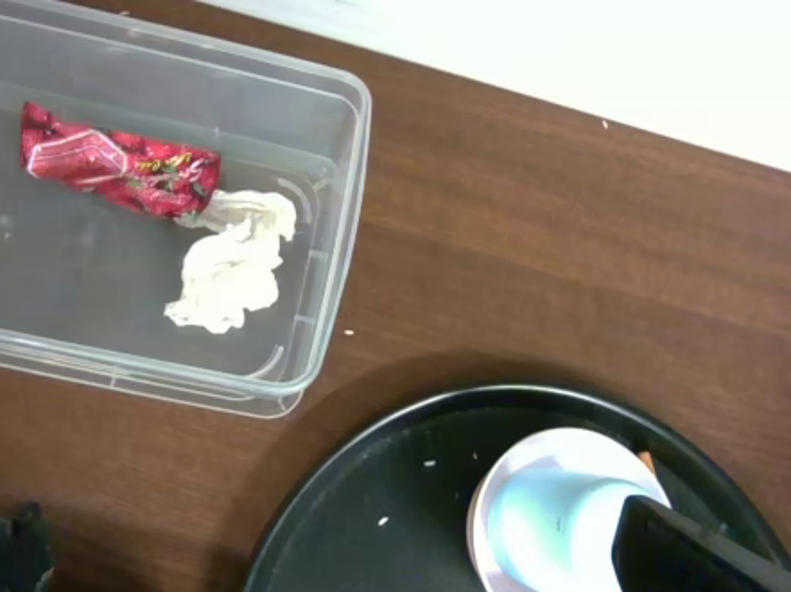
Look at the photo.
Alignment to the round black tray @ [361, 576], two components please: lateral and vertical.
It needs 1.4 centimetres right and 21.6 centimetres down.
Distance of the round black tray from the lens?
34.7 centimetres from the camera.
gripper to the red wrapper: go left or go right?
The red wrapper? left.
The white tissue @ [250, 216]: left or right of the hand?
Left, judging by the image.
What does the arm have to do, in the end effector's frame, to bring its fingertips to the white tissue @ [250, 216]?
Move 5.6 centimetres left, 3.0 centimetres down and 29.3 centimetres forward.
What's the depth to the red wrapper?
I'd say 38.0 centimetres.
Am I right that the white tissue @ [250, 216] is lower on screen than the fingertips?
No.
